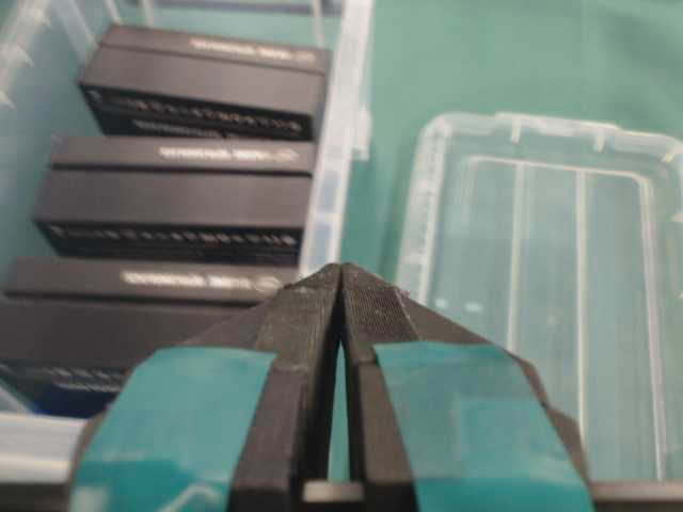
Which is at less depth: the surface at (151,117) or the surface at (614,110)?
The surface at (151,117), it seems.
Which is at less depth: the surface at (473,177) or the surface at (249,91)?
The surface at (249,91), it seems.
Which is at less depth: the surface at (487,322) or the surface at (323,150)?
The surface at (323,150), it seems.
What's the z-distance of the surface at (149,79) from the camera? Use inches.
I'd estimate 15.8 in.
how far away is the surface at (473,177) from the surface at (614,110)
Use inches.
roughly 5.4 in
